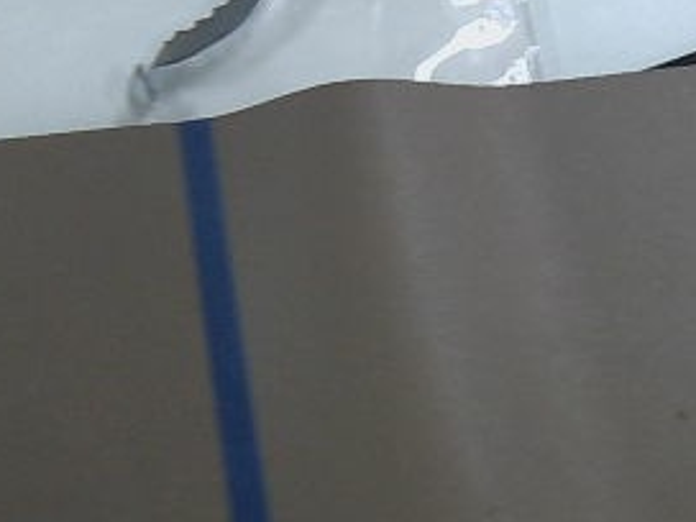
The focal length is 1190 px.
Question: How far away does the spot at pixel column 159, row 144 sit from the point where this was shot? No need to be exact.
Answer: I'd estimate 0.36 meters.

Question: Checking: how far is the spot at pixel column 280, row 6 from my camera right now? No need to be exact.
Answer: That's 0.51 meters.

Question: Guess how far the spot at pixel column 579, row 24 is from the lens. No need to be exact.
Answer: Close to 0.51 meters.

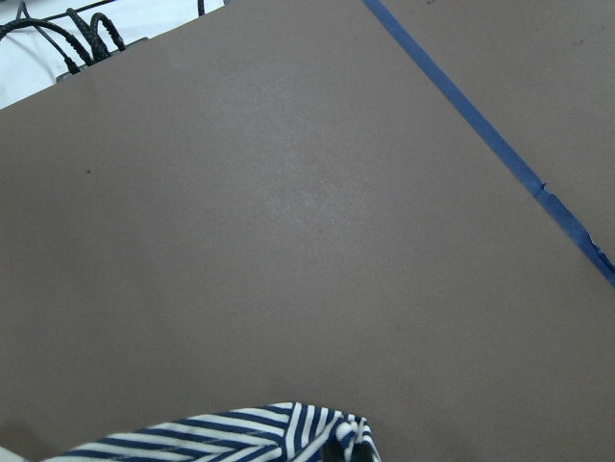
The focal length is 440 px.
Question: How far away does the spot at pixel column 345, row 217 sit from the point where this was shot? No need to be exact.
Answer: I'd estimate 0.25 meters.

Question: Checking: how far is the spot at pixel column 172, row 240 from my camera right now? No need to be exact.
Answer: That's 0.25 meters.

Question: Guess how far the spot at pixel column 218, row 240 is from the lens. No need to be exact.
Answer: Close to 0.24 meters.

